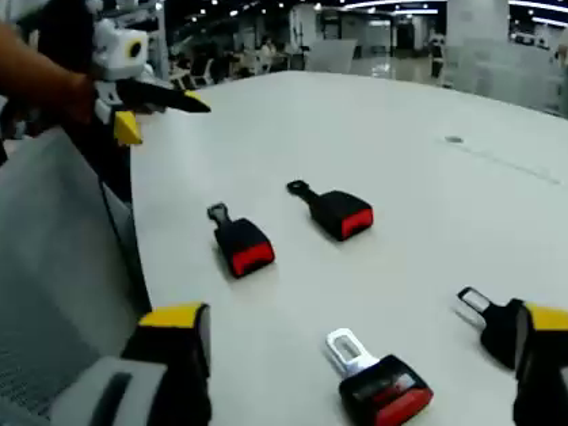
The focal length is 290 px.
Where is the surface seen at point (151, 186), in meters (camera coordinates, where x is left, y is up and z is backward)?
(0.254, 0.043, -0.501)

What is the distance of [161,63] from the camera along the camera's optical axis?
184.1 cm

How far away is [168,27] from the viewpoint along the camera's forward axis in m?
5.124

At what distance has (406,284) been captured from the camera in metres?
0.248

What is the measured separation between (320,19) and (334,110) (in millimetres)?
5825

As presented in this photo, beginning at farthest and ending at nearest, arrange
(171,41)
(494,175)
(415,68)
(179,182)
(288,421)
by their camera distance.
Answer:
(171,41) > (415,68) > (179,182) > (494,175) > (288,421)

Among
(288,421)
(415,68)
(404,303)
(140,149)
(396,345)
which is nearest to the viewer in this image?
(288,421)

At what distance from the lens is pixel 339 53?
1.483 m

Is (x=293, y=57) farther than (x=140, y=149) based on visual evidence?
Yes

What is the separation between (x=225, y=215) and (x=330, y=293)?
18.8 cm

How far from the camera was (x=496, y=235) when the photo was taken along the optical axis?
27.2 centimetres

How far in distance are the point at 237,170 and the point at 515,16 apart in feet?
22.493

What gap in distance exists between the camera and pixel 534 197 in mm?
315

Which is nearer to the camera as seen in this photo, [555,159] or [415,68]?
[555,159]

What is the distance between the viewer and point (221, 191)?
0.445 m

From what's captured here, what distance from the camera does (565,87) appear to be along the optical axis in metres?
1.213

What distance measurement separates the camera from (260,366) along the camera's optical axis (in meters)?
0.203

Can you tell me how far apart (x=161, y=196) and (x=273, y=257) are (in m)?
0.272

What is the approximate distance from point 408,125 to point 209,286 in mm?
580

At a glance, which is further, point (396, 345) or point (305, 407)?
point (396, 345)

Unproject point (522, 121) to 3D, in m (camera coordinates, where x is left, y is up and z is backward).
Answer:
(-0.699, 0.266, -0.603)

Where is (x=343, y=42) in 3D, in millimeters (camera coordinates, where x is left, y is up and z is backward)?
(-313, 1008, -1464)

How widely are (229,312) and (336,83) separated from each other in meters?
1.189
